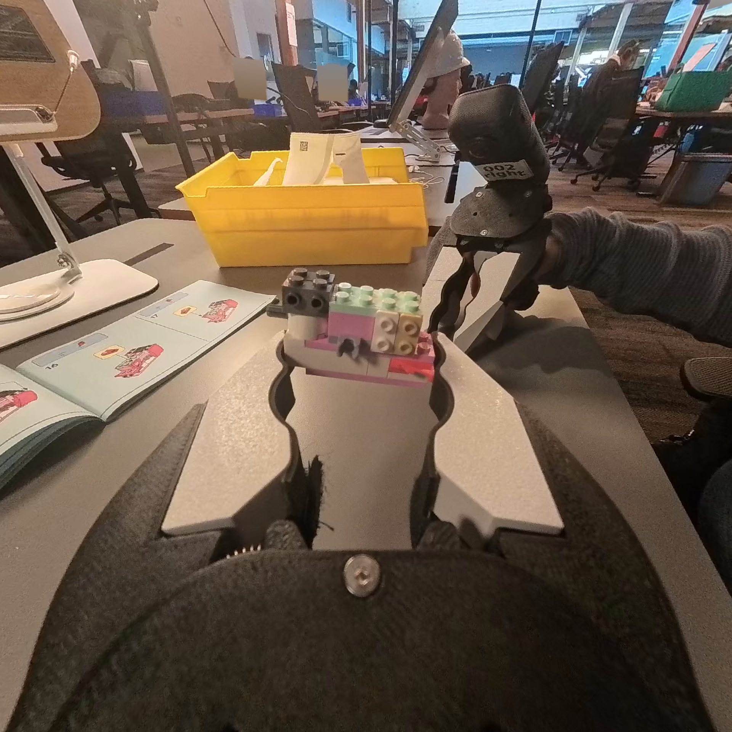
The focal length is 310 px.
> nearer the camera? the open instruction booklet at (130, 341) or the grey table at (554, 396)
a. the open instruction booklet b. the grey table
b. the grey table
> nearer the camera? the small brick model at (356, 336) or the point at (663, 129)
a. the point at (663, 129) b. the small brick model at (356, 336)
b. the small brick model at (356, 336)
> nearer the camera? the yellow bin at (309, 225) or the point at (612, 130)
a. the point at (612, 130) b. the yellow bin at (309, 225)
b. the yellow bin at (309, 225)
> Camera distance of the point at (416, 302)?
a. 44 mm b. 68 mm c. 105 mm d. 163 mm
c. 105 mm
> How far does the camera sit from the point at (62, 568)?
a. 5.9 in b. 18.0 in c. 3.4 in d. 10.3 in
a. 5.9 in
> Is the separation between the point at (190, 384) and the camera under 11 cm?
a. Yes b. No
b. No
